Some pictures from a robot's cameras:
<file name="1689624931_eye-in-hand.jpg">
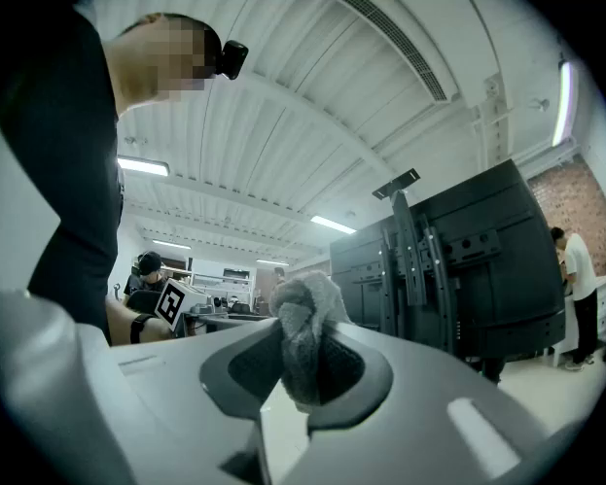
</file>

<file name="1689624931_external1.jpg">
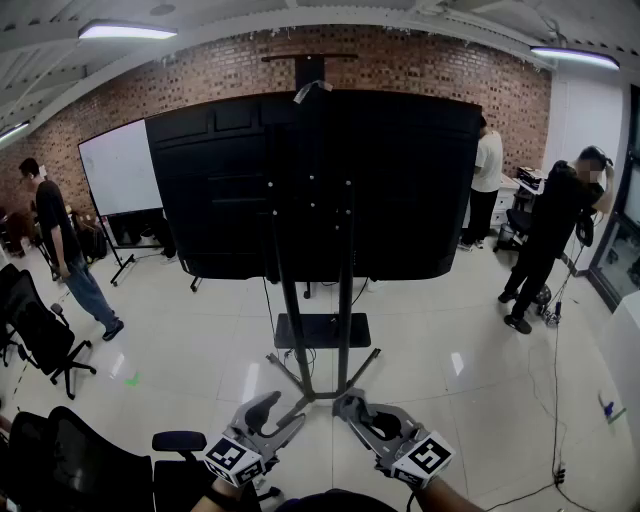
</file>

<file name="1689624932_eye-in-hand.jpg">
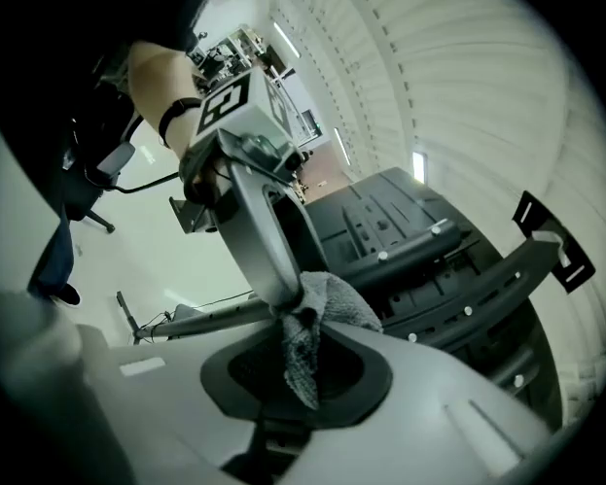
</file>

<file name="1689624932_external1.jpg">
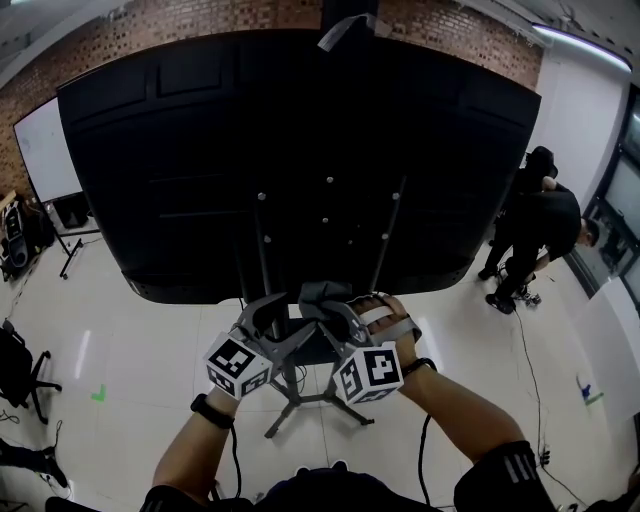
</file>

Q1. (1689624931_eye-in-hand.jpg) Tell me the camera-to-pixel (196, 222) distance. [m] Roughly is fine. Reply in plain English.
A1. Roughly 3.1 m from the viewpoint.

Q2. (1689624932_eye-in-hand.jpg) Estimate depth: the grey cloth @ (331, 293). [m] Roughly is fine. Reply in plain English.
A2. 0.1 m or so.

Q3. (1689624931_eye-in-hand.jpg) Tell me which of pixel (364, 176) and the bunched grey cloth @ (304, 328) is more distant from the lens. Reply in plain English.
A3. Probably pixel (364, 176).

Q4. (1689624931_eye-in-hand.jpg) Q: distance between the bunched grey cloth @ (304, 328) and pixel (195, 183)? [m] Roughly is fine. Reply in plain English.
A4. I get 2.7 m.

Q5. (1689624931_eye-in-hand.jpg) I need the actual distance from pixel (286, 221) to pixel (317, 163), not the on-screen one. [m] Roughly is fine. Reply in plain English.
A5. They're about 1.7 m apart.

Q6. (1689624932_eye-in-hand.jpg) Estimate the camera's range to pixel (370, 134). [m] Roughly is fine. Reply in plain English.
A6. Its depth is about 2.8 m.

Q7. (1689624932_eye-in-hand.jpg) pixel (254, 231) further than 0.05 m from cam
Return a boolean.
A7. true

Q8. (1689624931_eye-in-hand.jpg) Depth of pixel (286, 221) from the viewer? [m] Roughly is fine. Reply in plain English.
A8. That's 3.3 m.

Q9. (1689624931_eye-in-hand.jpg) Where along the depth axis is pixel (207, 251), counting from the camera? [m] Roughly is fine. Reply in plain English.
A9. Estimated at 4.4 m.

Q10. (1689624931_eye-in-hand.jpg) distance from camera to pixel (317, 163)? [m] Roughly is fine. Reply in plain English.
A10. Roughly 1.8 m.

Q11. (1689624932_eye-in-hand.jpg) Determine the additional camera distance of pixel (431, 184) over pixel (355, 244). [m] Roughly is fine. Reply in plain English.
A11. Roughly 1.4 m.

